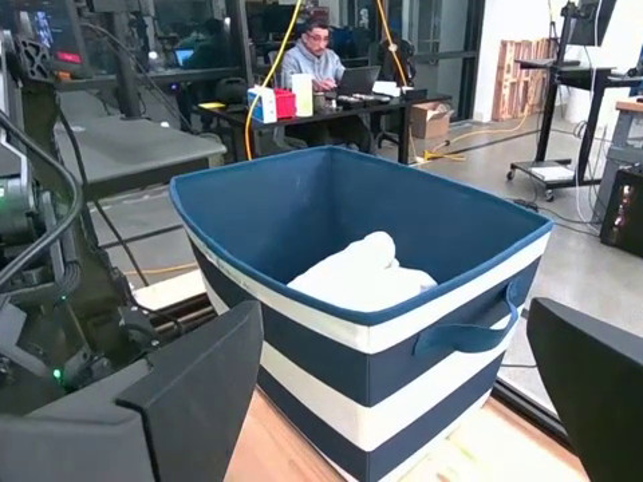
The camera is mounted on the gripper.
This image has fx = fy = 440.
Which one is farther, camera-wise: point (575, 32) or point (545, 196)?
Answer:
Point (545, 196).
Is the camera closer to point (391, 115) than to point (592, 82)?
Answer:
Nope.
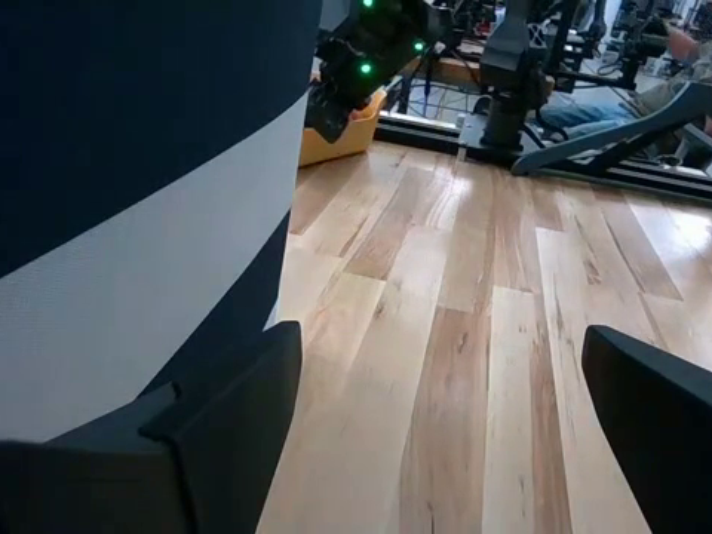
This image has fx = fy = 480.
Which one is farther, camera-wise: point (571, 184) or point (473, 390)?
Answer:
Point (571, 184).
Is the camera closer to point (583, 257) than to point (607, 347)?
Answer:
Nope.
